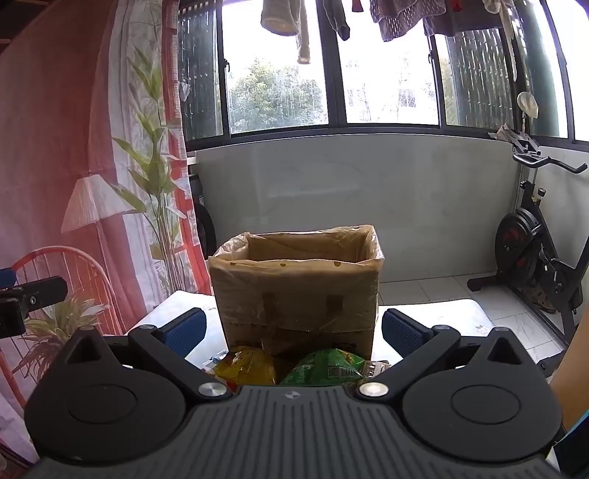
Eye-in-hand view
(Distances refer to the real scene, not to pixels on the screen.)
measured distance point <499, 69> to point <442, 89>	71 cm
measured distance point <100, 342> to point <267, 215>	167 cm
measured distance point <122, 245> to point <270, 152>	113 cm
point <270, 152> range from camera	160 cm
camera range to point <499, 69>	138 cm
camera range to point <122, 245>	68 cm
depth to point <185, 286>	97 cm
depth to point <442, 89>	145 cm
